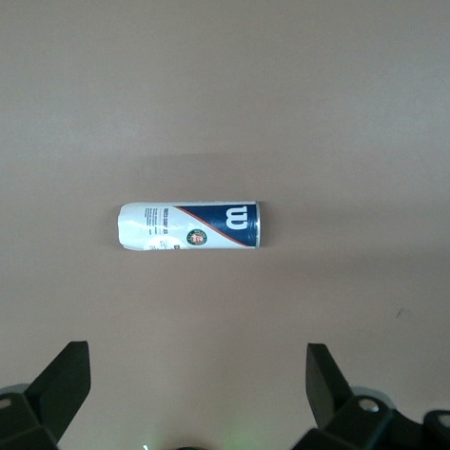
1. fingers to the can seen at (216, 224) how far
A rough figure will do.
38 centimeters.
